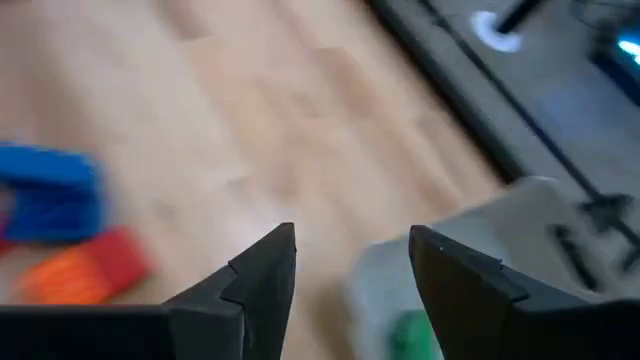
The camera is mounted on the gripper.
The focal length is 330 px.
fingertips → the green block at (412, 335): 0.157 metres
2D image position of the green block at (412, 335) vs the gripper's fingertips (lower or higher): lower
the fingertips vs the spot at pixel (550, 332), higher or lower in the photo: higher
